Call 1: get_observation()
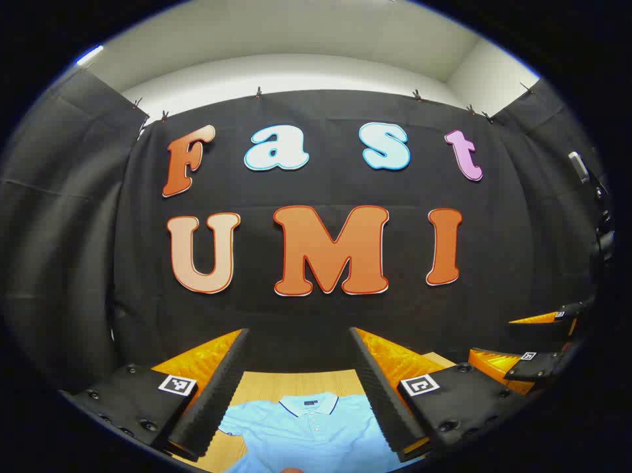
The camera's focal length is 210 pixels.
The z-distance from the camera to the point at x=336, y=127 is 77.9 centimeters.
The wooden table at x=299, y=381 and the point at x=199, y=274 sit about 60.2 centimeters from each other.
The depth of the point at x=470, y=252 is 68.2 centimeters.
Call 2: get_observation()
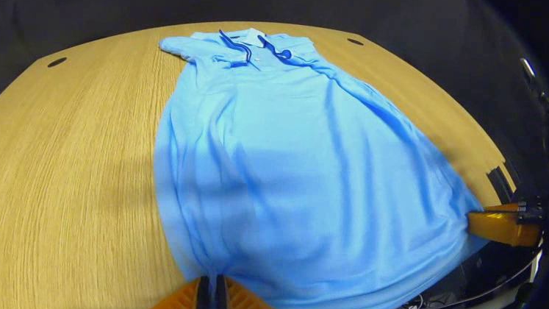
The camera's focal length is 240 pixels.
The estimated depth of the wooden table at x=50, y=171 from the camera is 16.4 centimeters.
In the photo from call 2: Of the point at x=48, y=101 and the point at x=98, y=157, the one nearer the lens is the point at x=98, y=157.
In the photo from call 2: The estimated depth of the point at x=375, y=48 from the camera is 67.6 centimeters.
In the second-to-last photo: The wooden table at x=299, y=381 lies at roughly 60.5 centimeters from the camera.
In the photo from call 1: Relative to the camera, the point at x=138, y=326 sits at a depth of 59.4 centimeters.
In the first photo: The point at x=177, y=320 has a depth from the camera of 66.7 centimeters.
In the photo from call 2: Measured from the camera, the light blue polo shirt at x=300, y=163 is 22.3 centimeters away.
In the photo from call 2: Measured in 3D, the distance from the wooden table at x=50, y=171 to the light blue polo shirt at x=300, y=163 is 26.5 centimeters.
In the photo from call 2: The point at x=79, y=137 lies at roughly 20.5 centimeters from the camera.
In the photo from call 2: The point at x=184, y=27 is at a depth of 56.2 centimeters.
